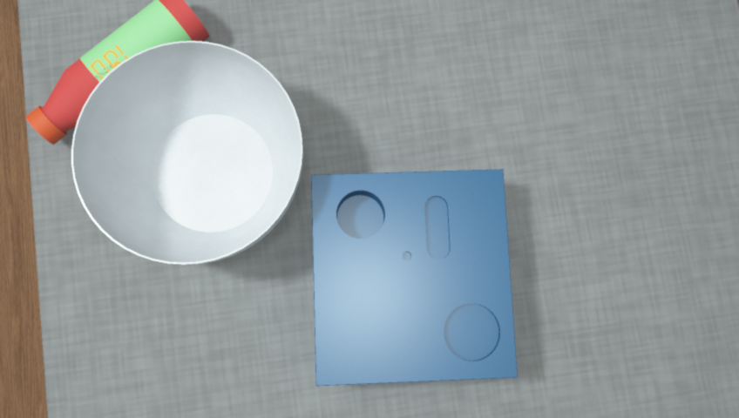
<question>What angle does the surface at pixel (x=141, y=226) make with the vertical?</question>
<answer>26°</answer>
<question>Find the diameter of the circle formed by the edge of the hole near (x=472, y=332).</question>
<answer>4.2 centimeters</answer>
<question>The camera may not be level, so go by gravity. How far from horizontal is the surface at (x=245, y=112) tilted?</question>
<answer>53°</answer>
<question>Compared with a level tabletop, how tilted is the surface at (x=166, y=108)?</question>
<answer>58°</answer>
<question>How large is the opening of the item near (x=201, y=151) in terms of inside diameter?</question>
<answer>16.1 centimeters</answer>
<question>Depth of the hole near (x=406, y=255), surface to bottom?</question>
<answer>0.4 centimeters</answer>
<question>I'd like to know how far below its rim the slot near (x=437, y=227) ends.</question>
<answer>0.4 centimeters</answer>
